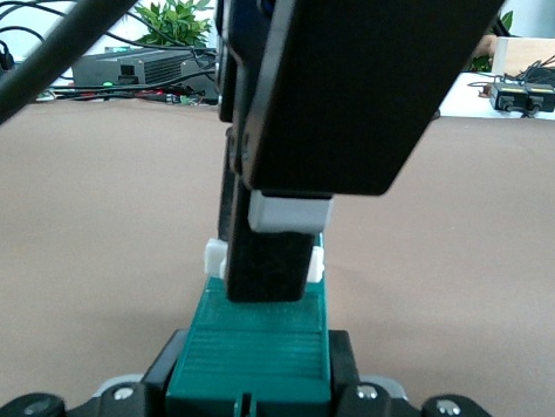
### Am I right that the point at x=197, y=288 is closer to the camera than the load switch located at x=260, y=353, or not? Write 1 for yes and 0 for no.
0

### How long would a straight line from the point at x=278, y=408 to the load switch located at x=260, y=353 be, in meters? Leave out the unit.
0.018

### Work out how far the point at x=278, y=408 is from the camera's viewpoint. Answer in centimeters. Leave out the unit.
11.6

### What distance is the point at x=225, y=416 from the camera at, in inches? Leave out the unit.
4.6

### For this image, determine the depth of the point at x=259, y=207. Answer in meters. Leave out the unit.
0.120

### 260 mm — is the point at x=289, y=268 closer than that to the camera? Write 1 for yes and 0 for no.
1

